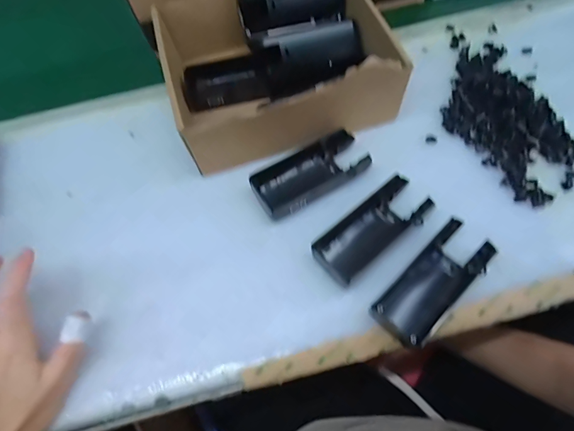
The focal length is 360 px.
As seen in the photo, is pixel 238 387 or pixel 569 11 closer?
pixel 238 387

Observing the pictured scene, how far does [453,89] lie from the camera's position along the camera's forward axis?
1.250 feet

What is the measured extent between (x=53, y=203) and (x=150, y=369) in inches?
7.67

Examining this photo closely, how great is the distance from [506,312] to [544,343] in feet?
0.450

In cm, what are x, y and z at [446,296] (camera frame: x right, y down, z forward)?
(12.9, 6.5, 28.6)

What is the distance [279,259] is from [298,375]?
0.304ft

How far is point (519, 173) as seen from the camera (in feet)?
1.057

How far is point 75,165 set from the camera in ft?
1.230

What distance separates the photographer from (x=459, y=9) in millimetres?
437

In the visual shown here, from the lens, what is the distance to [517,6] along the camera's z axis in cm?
43.5

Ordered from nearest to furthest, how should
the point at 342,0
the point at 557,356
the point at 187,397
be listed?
the point at 187,397 < the point at 557,356 < the point at 342,0

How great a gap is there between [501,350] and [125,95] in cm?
50.8

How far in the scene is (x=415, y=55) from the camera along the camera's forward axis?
0.407m

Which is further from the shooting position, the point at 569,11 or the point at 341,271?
the point at 569,11

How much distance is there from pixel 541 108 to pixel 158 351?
1.368ft

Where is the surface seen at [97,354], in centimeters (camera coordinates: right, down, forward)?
(-14.5, 10.6, 27.8)

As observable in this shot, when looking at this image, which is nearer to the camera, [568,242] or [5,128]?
[568,242]

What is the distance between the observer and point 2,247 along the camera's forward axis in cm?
32.8

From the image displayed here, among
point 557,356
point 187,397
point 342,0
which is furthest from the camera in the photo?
point 342,0

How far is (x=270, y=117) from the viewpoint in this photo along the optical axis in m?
0.307

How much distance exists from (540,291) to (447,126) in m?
0.175

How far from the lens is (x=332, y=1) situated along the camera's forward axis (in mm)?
386

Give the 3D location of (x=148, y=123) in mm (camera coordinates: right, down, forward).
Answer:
(-150, -100, 391)
